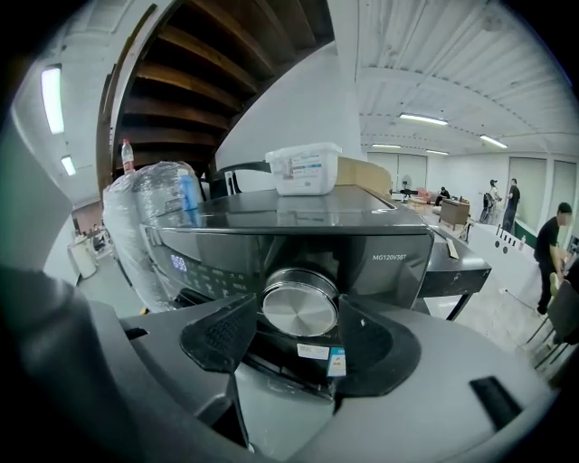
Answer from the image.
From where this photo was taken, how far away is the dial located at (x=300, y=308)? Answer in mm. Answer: The depth of the dial located at (x=300, y=308) is 88 mm.
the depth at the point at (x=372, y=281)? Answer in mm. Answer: From where the picture was taken, the point at (x=372, y=281) is about 89 mm away.
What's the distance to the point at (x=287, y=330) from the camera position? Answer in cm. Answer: The estimated depth of the point at (x=287, y=330) from the camera is 9.7 cm.
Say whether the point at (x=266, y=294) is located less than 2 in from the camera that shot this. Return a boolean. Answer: False
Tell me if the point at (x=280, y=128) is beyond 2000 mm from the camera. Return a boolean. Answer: False
